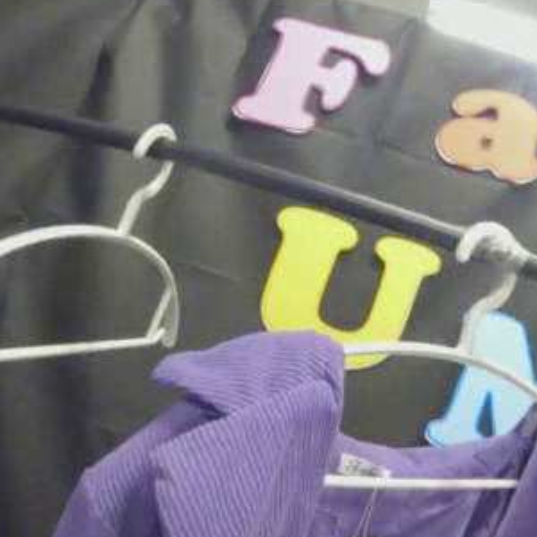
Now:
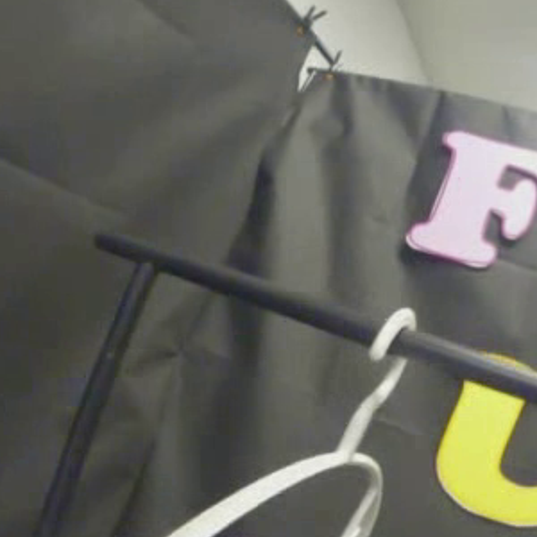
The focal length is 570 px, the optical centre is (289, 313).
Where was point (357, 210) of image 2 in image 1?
[189, 86]
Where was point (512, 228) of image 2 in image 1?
[331, 100]
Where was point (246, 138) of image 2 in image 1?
[91, 26]
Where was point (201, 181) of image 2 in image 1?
[44, 66]
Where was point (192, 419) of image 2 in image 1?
[39, 280]
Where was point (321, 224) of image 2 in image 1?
[153, 101]
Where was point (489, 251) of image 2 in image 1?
[308, 120]
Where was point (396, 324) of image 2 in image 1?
[157, 132]
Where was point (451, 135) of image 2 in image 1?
[282, 21]
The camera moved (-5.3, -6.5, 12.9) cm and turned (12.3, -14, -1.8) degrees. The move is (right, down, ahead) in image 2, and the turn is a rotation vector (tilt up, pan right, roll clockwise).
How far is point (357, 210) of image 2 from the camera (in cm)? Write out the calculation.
In image 1: (189, 86)
Lens distortion: too large to triangulate
Estimated depth ≈ 113.0 cm
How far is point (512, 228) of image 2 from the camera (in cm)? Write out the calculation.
In image 1: (331, 100)
Lens distortion: too large to triangulate
Estimated depth ≈ 105.6 cm
